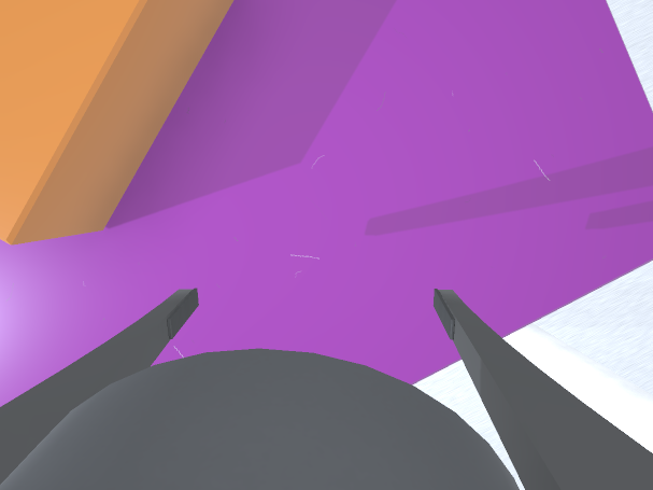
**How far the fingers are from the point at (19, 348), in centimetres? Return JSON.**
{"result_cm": 15.7}

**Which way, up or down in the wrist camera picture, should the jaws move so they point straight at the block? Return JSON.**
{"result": "up"}

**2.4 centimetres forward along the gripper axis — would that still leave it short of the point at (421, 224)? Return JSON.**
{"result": true}

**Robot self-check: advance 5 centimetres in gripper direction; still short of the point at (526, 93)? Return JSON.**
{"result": true}

